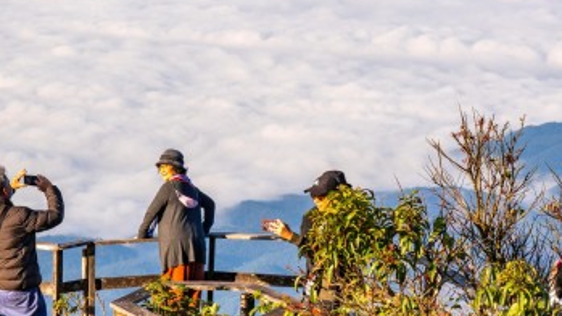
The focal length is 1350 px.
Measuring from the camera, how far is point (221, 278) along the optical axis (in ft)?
37.5

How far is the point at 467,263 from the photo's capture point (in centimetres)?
791

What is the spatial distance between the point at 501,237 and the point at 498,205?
0.20 m

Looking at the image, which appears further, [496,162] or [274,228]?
[274,228]

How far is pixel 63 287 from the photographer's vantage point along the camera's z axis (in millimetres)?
11285

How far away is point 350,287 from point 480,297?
0.74 meters

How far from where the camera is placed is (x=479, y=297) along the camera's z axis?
7.29 meters

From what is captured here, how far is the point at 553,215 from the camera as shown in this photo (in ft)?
25.3

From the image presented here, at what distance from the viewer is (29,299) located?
393 inches

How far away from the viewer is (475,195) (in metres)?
8.47

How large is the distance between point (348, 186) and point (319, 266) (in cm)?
54

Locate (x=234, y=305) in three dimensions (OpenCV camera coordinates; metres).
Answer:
(-0.38, 1.20, 11.01)

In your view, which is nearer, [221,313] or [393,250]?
[393,250]

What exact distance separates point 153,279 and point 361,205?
3.28 metres

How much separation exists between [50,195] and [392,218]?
10.2ft

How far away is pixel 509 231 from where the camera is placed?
8.25 m

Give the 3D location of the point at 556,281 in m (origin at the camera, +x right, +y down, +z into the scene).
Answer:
(1.66, 0.74, 8.20)

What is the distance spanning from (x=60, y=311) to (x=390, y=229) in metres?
3.75

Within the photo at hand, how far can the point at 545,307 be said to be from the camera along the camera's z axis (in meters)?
7.36

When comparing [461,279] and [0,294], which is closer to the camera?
[461,279]

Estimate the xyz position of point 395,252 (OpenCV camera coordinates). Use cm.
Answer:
(65, 54, 775)
